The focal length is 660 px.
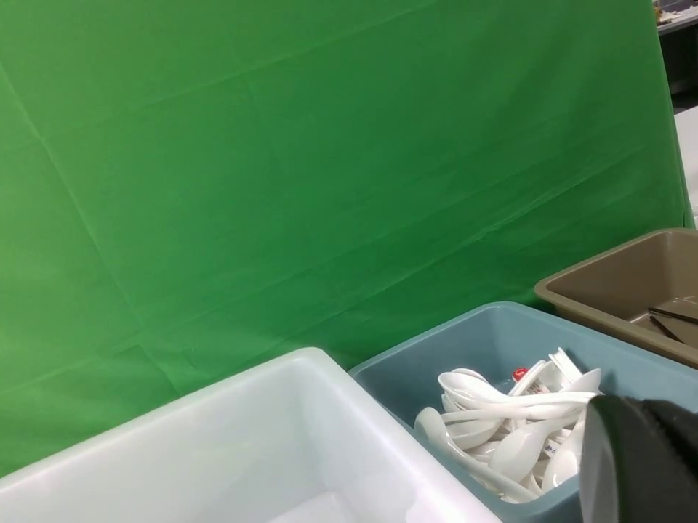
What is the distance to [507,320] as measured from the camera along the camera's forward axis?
2.445ft

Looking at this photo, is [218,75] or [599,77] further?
[599,77]

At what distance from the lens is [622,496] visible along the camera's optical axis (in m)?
0.075

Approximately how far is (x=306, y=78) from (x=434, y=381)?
0.354 m

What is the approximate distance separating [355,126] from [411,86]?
76mm

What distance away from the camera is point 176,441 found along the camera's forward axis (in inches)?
23.76

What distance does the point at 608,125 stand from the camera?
0.802 m

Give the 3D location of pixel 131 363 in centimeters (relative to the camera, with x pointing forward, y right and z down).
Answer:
(62.2, -20.1, 9.5)

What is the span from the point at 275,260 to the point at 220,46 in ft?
0.670

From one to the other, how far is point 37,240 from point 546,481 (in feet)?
1.531

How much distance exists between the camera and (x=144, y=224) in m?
0.603

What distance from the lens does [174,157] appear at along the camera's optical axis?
60.0 centimetres

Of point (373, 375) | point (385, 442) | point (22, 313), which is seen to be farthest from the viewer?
point (373, 375)

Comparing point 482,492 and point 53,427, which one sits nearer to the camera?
point 482,492

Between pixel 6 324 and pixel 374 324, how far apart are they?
1.144ft

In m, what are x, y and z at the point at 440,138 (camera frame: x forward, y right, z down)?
(0.708, 0.099, -0.134)

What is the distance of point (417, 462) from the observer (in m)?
0.439

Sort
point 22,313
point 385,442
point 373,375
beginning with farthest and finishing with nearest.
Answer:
point 373,375, point 22,313, point 385,442

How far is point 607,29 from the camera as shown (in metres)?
0.770

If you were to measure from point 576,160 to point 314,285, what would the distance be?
364mm

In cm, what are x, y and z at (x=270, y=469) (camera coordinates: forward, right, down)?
(64.8, -7.6, 20.4)

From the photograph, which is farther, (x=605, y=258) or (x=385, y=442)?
(x=605, y=258)

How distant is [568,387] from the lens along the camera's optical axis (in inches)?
23.57
